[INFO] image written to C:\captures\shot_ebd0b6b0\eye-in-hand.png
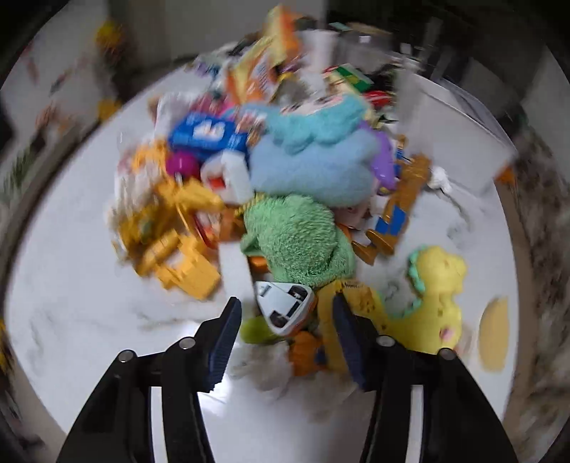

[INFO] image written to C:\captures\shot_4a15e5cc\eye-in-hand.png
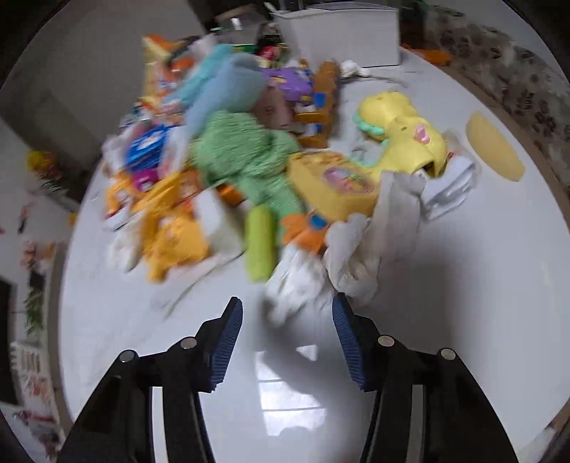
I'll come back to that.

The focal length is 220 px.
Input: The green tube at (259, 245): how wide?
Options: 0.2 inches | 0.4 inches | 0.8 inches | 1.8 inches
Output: 0.8 inches
